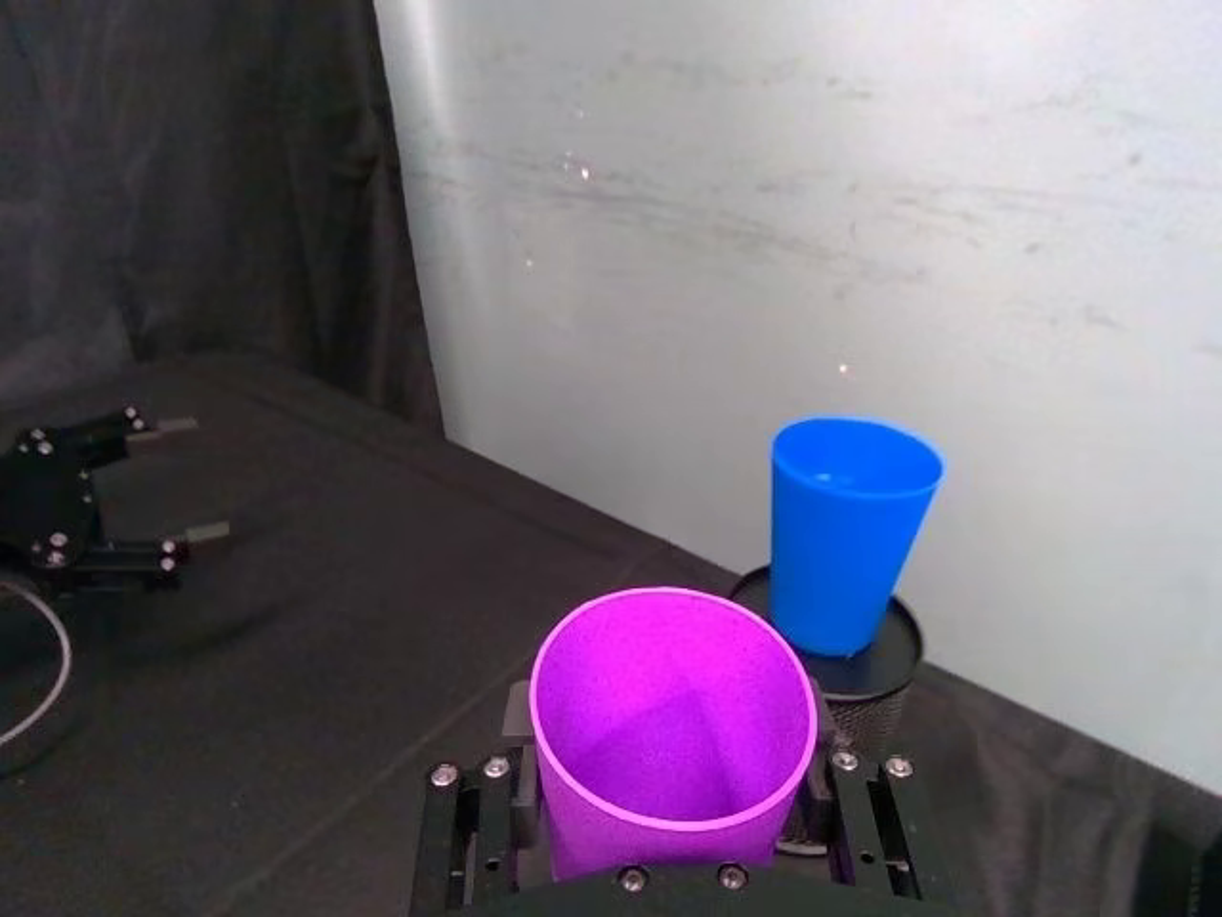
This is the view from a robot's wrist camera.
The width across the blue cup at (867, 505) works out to 5.1 cm.
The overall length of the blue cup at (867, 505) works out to 9.4 cm.
